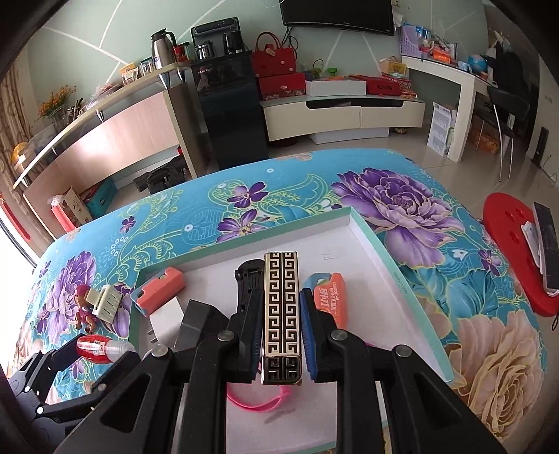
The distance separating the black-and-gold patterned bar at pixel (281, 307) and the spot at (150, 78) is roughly 98.4 centimeters.
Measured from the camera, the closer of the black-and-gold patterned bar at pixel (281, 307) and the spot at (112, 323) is the black-and-gold patterned bar at pixel (281, 307).
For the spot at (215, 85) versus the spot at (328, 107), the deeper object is the spot at (328, 107).
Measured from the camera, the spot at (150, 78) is 56.5 centimeters away.
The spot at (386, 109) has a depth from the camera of 117.5 centimeters.
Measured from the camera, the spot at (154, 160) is 137.1 centimeters away.
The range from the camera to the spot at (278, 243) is 26.6 centimeters.
